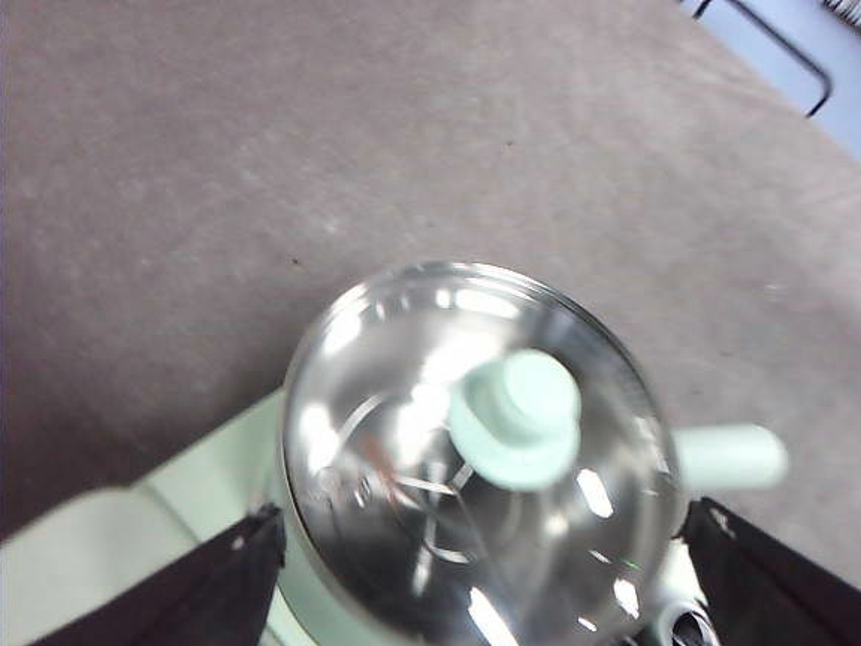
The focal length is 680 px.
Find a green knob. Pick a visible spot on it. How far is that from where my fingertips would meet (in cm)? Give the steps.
Where the fingertips would meet: pixel (493, 522), depth ≈ 12.3 cm
Green knob: pixel (514, 417), depth ≈ 22.3 cm
Forward = object depth − fingertip depth = 22.3 − 12.3 = 10.0 cm
Right of the fingertips ≈ 0.8 cm
Down from the fingertips ≈ -1.0 cm
Total distance = √(forward² + right² + down²) = √(10.0² + 0.8² + (-1.0)²) = 10.1 cm
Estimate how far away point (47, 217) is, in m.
0.395
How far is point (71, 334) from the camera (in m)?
0.368
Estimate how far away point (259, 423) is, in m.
0.320
